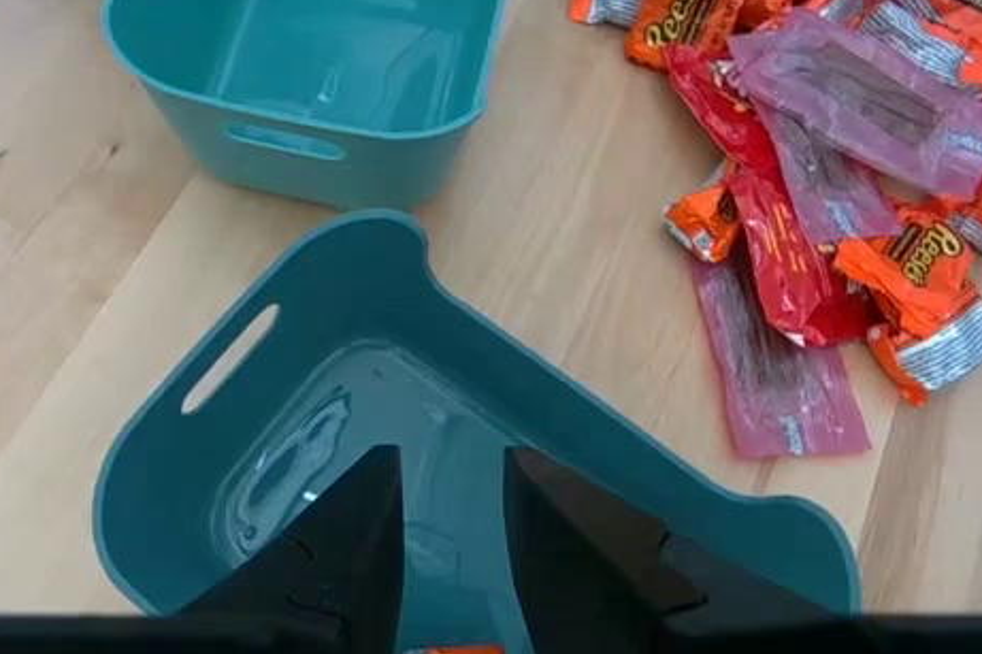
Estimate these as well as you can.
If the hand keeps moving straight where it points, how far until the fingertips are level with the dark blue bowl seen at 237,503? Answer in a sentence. The forward distance from the fingertips along the tool axis to the dark blue bowl seen at 237,503 is 0.137 m.
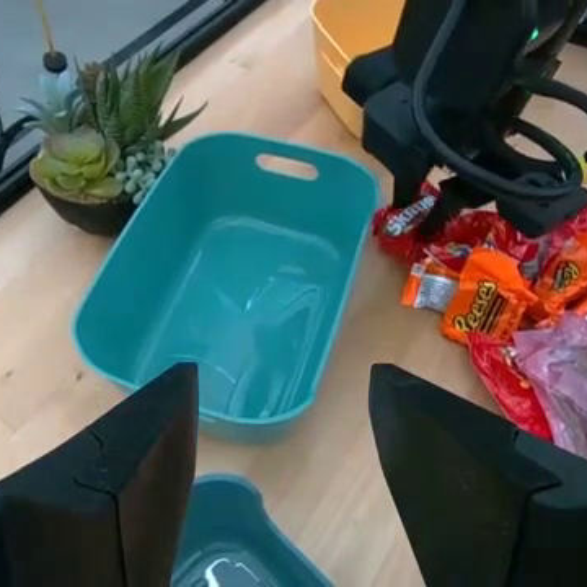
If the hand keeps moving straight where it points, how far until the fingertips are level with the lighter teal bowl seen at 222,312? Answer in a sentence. The forward distance from the fingertips along the tool axis to the lighter teal bowl seen at 222,312 is 0.266 m.
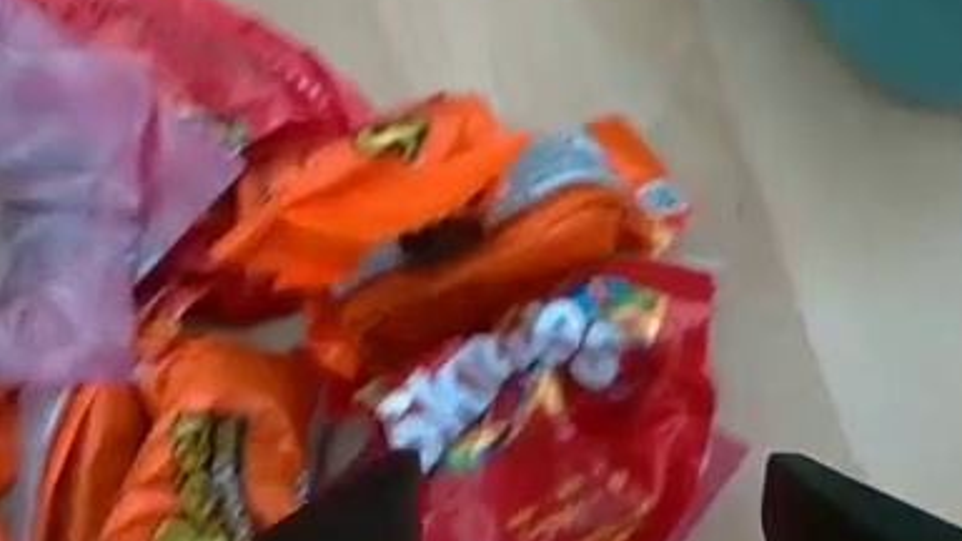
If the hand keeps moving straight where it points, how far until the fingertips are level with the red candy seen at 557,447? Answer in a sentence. The forward distance from the fingertips along the tool axis to the red candy seen at 557,447 is 0.019 m.
